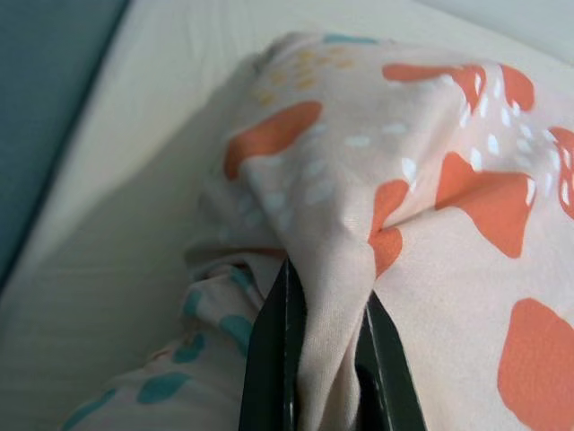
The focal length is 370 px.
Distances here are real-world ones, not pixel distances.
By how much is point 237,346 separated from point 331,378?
46 millimetres

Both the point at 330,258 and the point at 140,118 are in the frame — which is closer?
the point at 330,258

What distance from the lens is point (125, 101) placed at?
0.932 ft

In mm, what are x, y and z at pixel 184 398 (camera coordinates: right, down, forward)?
(-29, 50, 101)

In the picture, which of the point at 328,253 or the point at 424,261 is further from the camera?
the point at 424,261

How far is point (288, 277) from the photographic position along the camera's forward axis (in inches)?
3.07

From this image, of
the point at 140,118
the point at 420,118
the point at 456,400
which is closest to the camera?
the point at 456,400

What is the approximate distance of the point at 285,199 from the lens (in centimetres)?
10.2

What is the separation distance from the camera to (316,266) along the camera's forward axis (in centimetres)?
7.7

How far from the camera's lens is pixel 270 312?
74 millimetres

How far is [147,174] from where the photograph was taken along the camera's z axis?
25.5 cm

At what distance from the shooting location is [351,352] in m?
0.068

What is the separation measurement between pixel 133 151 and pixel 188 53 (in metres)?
0.123

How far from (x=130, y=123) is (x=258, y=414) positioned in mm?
260

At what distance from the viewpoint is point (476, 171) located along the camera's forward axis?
145 millimetres

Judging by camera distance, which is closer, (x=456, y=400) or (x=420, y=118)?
(x=456, y=400)

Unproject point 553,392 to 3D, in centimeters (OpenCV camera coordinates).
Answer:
(8.3, 5.6, 11.6)

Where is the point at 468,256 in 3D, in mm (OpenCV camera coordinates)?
(60, 14, 125)

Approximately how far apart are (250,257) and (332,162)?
0.040m

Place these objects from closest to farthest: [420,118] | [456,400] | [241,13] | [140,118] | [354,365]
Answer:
[354,365]
[456,400]
[420,118]
[140,118]
[241,13]

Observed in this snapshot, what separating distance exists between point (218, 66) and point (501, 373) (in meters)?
0.311

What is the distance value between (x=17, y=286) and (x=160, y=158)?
0.116m

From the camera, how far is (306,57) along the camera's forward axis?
0.209 m
